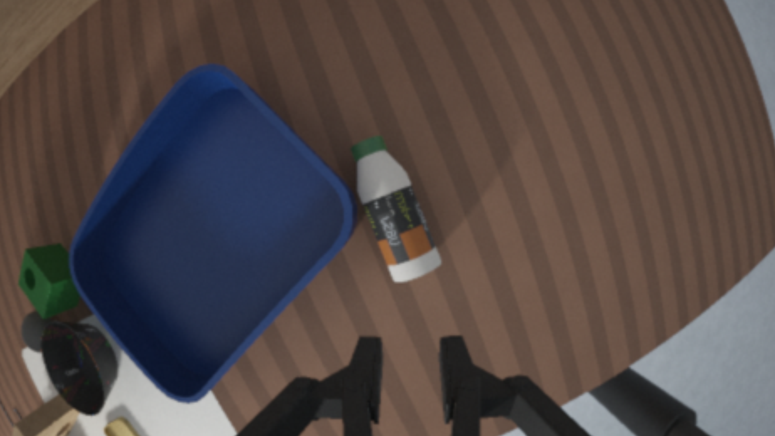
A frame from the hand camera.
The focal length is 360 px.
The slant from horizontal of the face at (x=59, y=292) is 90°.
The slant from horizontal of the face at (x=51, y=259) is 90°.
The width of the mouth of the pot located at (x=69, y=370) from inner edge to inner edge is 121 mm.
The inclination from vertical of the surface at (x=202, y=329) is 90°.
